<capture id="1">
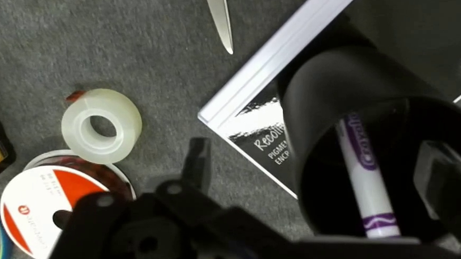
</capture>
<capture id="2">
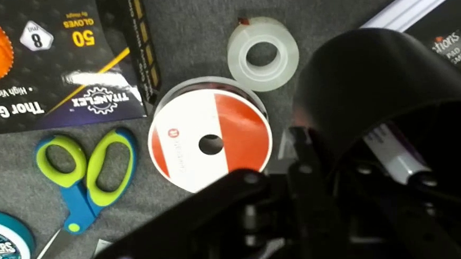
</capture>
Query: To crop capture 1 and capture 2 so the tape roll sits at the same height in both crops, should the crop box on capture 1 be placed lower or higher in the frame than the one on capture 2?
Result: lower
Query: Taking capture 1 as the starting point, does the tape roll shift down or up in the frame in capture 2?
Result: up
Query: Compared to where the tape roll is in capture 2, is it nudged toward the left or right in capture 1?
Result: left
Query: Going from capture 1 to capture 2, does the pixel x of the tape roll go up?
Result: yes
